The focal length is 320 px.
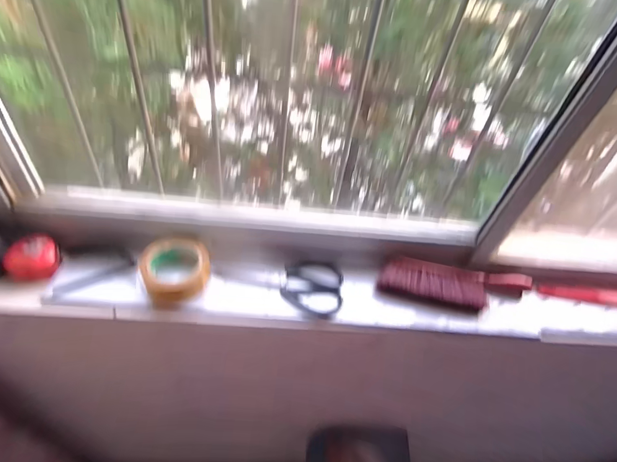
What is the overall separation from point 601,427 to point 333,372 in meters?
0.924

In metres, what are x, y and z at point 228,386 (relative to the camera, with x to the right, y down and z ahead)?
(-0.292, 0.562, 1.155)

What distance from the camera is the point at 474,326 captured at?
4.409ft

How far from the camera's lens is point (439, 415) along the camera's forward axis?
1.336m

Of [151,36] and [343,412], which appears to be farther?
[151,36]

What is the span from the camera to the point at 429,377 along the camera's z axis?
135.6cm

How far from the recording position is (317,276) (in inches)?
22.13

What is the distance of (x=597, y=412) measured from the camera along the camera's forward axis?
1.165m

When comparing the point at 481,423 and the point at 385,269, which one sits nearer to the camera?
the point at 385,269

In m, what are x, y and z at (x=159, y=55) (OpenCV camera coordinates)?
(-0.674, -0.792, 1.405)

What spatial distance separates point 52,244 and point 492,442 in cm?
160.6

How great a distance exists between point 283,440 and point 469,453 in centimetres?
74.5

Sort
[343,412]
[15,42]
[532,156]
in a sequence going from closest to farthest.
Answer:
[532,156] → [15,42] → [343,412]

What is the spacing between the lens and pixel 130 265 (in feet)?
1.735

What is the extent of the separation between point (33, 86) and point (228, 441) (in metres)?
1.313

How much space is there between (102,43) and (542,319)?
1.941 meters

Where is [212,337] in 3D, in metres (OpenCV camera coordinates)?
(-0.343, 0.380, 1.136)

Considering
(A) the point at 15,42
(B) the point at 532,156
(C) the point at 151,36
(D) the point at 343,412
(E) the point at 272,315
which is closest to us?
(B) the point at 532,156

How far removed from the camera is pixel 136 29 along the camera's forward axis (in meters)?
1.274

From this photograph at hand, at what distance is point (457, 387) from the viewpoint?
4.442 feet

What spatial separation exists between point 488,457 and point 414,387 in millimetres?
365

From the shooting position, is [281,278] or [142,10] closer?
[281,278]

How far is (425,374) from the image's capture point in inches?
53.58
